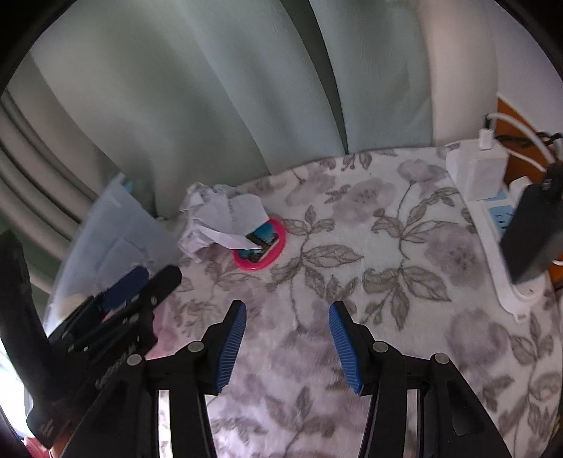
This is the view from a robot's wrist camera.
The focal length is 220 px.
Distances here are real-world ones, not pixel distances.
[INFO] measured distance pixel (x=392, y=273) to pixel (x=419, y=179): 124 millimeters
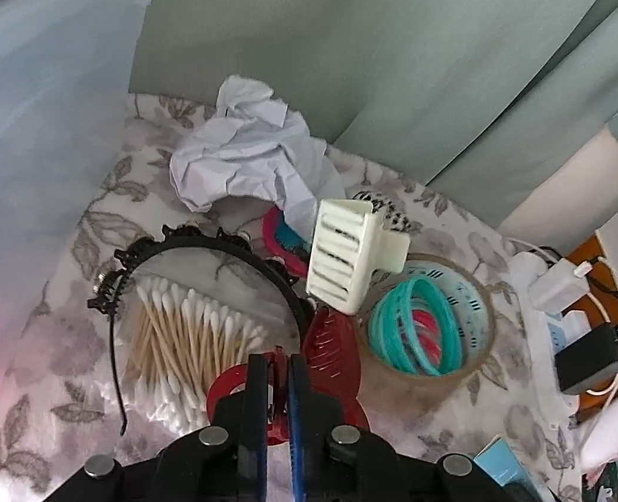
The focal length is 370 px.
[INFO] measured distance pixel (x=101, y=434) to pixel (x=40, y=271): 97 millimeters
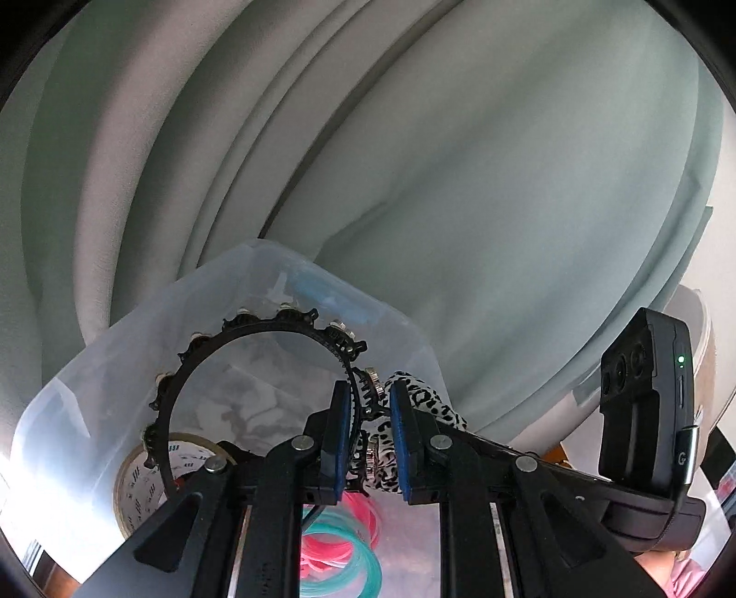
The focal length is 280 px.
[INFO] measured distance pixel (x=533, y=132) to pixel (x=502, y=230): 149 millimeters
